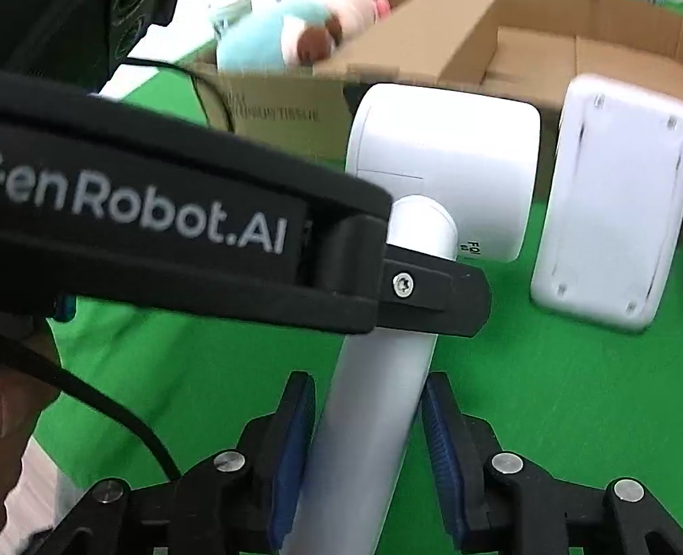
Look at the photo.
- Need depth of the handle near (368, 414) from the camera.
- approximately 3.9 inches
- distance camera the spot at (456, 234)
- approximately 4.4 inches
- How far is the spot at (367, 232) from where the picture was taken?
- approximately 2.6 inches
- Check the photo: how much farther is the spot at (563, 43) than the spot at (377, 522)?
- approximately 8.9 inches
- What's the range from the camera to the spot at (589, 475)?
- approximately 4.4 inches
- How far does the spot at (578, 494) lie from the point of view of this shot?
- approximately 2.6 inches
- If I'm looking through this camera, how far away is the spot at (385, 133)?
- approximately 4.3 inches
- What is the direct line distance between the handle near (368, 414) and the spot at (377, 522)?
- approximately 1.3 inches
